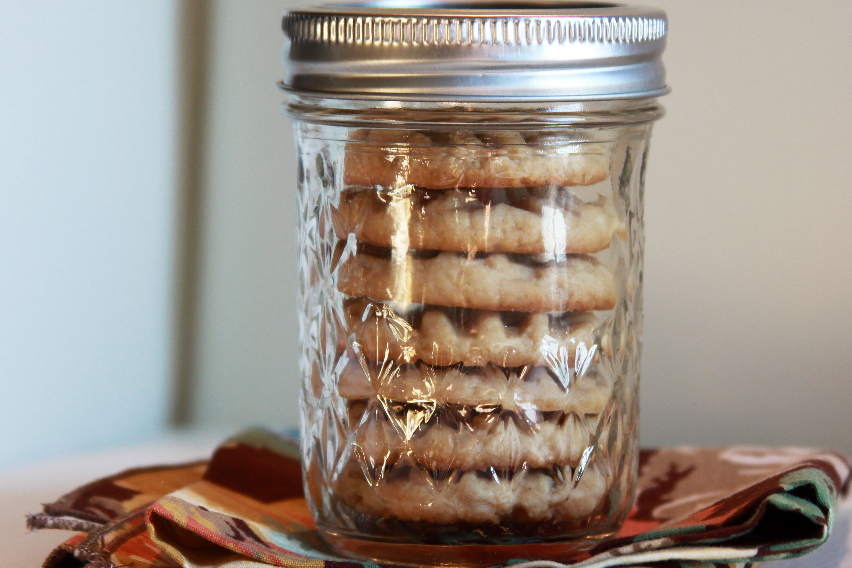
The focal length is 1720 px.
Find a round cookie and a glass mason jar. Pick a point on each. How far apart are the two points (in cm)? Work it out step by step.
Round cookie: pixel (477, 220), depth: about 31.5 cm
Glass mason jar: pixel (471, 274), depth: about 31.5 cm
Difference across the image: about 1.0 cm
Depth difference = 31.5 - 31.5 = 0.0 cm
Straight-line distance = sqrt(difference across the image^2 + depth difference^2) = sqrt(1.0^2 + 0.0^2) = 1.0 cm
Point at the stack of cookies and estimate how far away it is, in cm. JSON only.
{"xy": [472, 331], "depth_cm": 31.7}
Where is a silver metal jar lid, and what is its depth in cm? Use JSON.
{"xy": [475, 51], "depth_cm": 30.9}
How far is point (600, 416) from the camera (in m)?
0.336
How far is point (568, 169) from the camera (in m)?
0.319
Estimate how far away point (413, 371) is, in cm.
32.2
